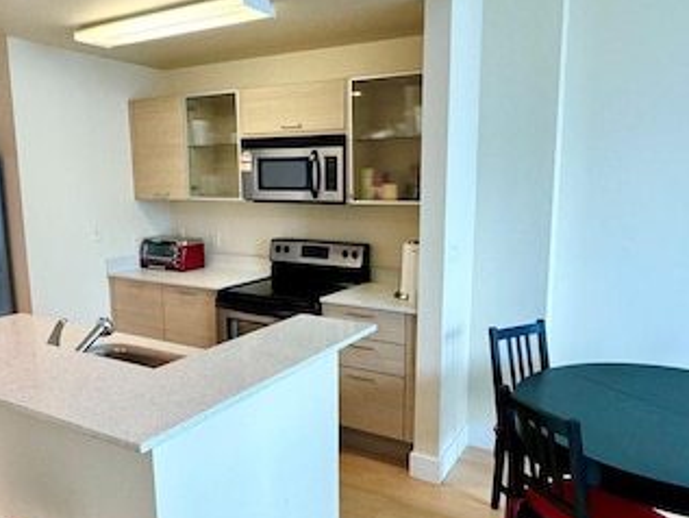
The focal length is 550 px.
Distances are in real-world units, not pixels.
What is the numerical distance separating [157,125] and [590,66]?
2.88 metres

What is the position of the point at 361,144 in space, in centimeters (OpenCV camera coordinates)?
(11, -68, 330)

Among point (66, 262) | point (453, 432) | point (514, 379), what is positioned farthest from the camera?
point (66, 262)

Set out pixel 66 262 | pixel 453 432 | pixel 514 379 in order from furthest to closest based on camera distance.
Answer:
pixel 66 262
pixel 453 432
pixel 514 379

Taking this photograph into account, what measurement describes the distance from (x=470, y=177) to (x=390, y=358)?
1.07 metres

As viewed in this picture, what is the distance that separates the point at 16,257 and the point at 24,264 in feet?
0.30

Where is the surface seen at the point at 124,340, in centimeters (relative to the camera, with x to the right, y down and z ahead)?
(-86, 32, 215)

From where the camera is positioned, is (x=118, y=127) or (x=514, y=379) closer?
(x=514, y=379)

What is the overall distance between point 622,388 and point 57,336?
2.14 m

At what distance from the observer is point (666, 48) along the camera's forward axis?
2.73 m

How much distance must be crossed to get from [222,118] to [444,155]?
1877mm

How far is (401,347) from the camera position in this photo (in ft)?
9.67

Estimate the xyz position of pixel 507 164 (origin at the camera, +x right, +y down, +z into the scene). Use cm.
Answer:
(88, -50, 296)

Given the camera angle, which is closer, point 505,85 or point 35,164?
point 505,85

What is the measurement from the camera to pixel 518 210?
116 inches

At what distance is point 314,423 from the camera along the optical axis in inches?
70.9

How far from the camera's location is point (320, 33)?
3307mm

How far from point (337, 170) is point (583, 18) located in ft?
5.00

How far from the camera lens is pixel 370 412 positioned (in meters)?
3.10

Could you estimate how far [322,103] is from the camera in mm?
3311

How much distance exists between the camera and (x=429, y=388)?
2860 mm

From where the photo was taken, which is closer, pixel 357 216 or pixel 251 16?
pixel 251 16

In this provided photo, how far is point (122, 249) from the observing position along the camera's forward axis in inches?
165
